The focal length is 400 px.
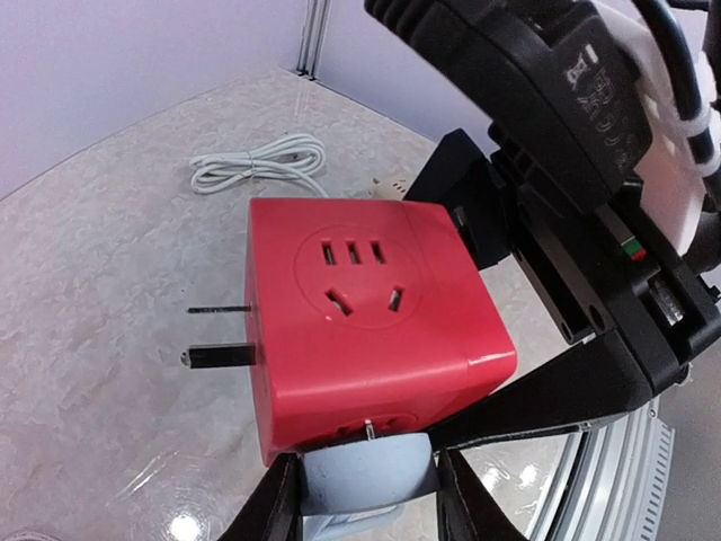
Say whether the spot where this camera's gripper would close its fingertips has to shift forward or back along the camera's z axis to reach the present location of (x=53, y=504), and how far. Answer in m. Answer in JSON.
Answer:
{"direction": "forward", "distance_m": 0.114}

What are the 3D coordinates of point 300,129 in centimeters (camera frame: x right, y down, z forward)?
(-9.5, -22.0, 58.5)

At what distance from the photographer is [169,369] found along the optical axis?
312 mm

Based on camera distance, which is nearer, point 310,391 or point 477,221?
point 310,391

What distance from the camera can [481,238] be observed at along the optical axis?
0.155m

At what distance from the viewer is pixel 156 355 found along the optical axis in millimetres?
315

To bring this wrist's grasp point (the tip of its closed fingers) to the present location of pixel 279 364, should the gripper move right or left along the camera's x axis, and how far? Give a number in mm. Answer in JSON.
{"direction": "left", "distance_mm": 17}

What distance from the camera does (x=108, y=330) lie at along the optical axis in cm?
31.6

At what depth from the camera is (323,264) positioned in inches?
3.60

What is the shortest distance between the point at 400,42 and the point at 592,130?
2.325ft

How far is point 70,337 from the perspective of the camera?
299 mm

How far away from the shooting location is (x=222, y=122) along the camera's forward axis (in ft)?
1.827

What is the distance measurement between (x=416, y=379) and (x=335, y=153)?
521 millimetres

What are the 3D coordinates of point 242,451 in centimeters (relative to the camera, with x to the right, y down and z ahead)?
(-9.4, 14.2, 28.5)

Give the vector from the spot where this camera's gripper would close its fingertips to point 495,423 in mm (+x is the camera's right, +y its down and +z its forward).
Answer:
(34, -11, 1)

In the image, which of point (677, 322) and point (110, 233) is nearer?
point (677, 322)

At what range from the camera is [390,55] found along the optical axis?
0.676 m

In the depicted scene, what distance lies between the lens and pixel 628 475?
327mm

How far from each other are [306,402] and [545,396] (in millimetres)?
60

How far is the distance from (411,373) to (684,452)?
53.4 cm

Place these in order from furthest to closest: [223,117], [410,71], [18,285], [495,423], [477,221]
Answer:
1. [410,71]
2. [223,117]
3. [18,285]
4. [477,221]
5. [495,423]

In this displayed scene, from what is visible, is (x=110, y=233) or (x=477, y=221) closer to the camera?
(x=477, y=221)

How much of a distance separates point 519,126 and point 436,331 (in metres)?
0.046

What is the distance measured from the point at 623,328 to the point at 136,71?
2.036 feet

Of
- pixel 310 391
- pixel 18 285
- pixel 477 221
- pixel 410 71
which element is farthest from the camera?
pixel 410 71

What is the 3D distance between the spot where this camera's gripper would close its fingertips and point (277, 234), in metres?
0.063

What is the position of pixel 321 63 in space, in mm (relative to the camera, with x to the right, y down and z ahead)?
(-86, -447, 776)
